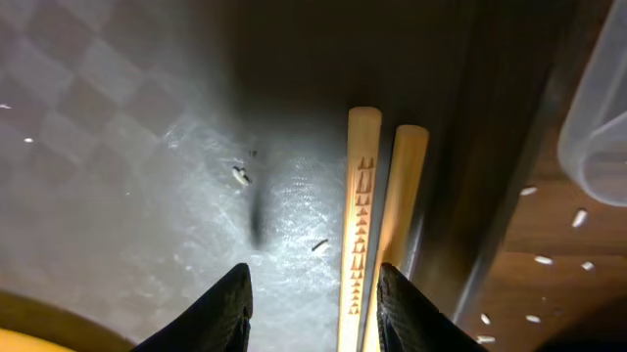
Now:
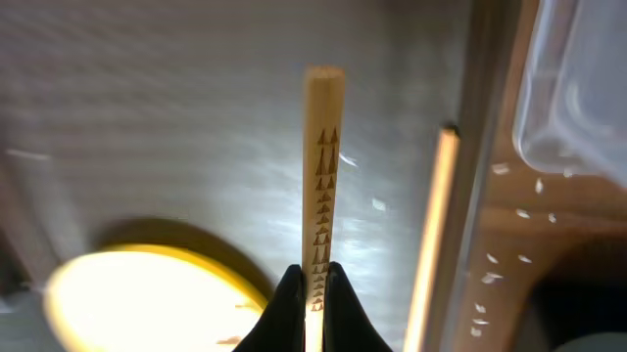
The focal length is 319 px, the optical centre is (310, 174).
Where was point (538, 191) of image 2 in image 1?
[577, 225]
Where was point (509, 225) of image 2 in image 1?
[520, 275]
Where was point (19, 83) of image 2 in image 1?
out of view
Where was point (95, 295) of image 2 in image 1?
out of view
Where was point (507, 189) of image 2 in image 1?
[527, 223]
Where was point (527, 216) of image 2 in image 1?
[550, 263]
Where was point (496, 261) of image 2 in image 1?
[490, 322]
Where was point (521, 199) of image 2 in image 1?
[546, 239]
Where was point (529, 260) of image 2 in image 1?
[539, 320]
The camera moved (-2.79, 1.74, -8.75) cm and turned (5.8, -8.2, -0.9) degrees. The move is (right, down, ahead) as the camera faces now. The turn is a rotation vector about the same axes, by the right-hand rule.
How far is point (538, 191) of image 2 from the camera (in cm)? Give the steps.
In image 1: (577, 225)
Lens distortion: small
Corrected for the turn = (577, 225) rotated by (-5.8, 8.2, 0.9) degrees = (673, 275)
Disparity in x = 673 − 538 = 135 px
Pixels from centre = 673 − 310 = 363 px
Depth = (focal length × move right − pixels from centre × move ahead) / disparity = (319 × (-2.79) − 363 × (-8.75)) / 135 = (-890.01 − (-3176.25)) / 135 = 2286.24 / 135 = 16.9 cm
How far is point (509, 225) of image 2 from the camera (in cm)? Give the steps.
In image 1: (520, 275)
Lens distortion: small
Corrected for the turn = (520, 275) rotated by (-5.8, 8.2, 0.9) degrees = (602, 331)
Disparity in y = 331 − 225 = 106 px
Pixels from centre = 331 − 174 = 157 px
Depth = (focal length × move down − pixels from centre × move ahead) / disparity = (319 × 1.74 − 157 × (-8.75)) / 106 = (555.06 − (-1373.75)) / 106 = 1928.81 / 106 = 18.2 cm
